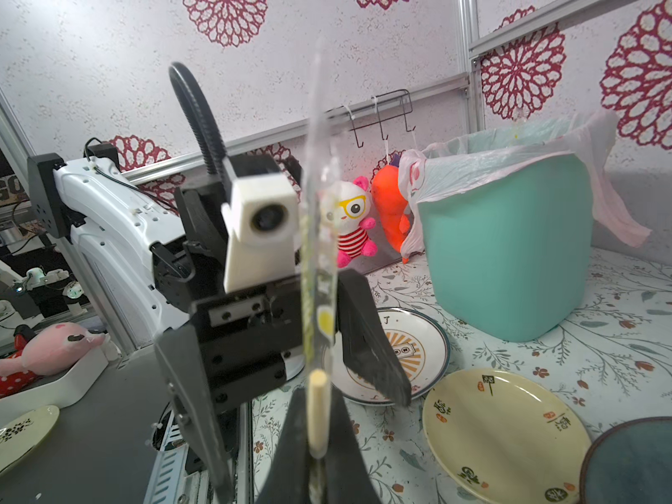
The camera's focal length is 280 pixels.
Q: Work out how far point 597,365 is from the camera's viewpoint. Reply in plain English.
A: The range from the camera to point 597,365 is 37.6 cm.
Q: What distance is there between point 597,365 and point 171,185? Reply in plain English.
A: The actual distance between point 597,365 and point 171,185 is close to 79.6 cm.
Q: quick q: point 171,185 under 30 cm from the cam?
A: No
